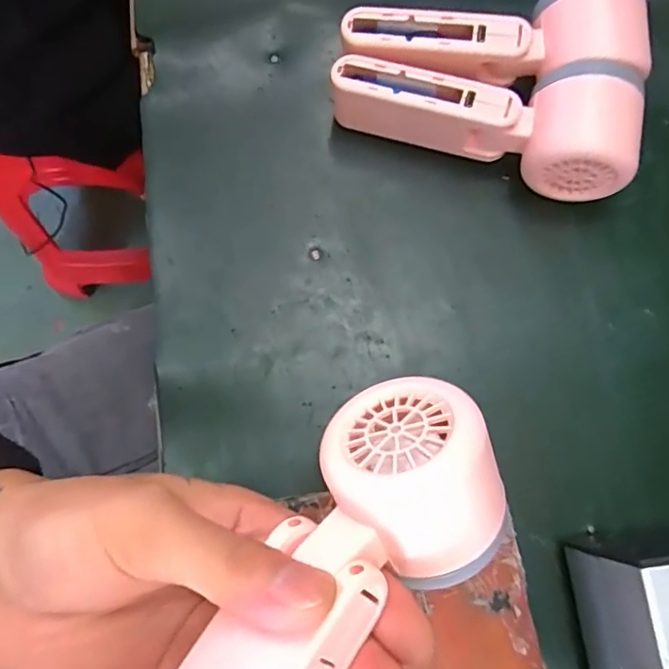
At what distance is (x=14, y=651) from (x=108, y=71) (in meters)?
0.504

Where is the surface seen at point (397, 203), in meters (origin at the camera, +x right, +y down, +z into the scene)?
(0.037, -0.078, 0.346)

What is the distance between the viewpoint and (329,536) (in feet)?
0.627

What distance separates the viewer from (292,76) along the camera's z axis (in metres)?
0.357

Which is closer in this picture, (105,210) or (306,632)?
(306,632)

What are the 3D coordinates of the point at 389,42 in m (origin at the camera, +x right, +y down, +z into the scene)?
(0.030, -0.160, 0.317)

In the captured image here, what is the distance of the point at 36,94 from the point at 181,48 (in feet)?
0.955

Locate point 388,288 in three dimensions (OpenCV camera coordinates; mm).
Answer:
(31, -26, 330)

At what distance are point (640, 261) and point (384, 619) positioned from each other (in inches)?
10.10

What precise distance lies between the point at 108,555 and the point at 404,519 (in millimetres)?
91

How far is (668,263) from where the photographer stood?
0.330 m

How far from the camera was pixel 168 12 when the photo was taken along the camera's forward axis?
363 millimetres

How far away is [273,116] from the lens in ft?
1.145

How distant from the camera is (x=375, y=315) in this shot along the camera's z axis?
323 millimetres

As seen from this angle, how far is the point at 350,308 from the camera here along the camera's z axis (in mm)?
323

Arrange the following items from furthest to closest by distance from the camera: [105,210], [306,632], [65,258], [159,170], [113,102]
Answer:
[105,210] → [65,258] → [113,102] → [159,170] → [306,632]

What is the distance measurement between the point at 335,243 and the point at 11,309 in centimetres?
96.0

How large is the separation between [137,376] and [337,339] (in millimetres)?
212

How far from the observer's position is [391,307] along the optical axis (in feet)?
1.068

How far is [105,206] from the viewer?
113.8 cm

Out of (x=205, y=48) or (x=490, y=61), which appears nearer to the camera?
(x=490, y=61)

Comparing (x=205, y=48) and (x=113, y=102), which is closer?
(x=205, y=48)

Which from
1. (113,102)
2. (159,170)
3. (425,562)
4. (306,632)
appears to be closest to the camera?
(306,632)
